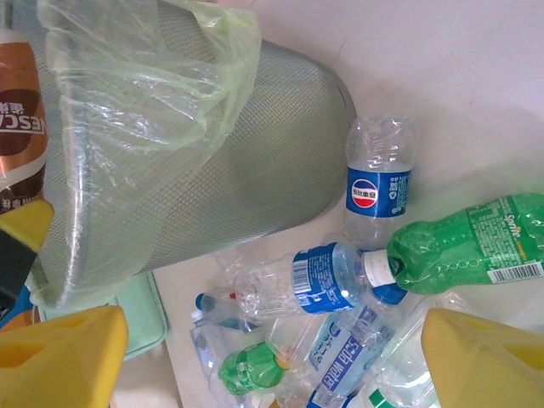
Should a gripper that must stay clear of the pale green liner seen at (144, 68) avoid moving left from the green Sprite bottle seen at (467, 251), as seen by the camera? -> Yes
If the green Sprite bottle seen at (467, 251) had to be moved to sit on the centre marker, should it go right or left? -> Left
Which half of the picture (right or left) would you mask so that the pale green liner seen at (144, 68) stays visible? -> Right
